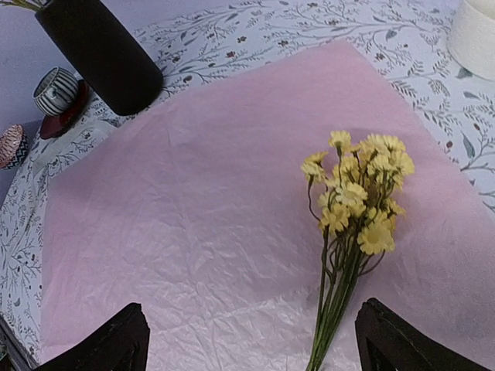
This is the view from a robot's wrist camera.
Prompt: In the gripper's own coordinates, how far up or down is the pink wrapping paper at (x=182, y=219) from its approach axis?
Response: The up/down offset of the pink wrapping paper at (x=182, y=219) from the tool axis, in the gripper's frame, is 56 mm down.

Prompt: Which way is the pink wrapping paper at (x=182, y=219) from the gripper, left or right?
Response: For the pink wrapping paper, it's left.

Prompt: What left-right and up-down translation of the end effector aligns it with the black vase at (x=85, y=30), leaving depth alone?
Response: I'd say 198 mm to the left and 154 mm up.

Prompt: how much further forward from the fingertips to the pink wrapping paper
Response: Roughly 158 mm.

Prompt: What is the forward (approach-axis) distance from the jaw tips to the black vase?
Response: 233 mm from the fingertips.

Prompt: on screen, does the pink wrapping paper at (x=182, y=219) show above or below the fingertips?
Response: The pink wrapping paper at (x=182, y=219) appears above the fingertips in the picture.

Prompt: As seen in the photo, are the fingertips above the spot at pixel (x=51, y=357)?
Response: Yes.

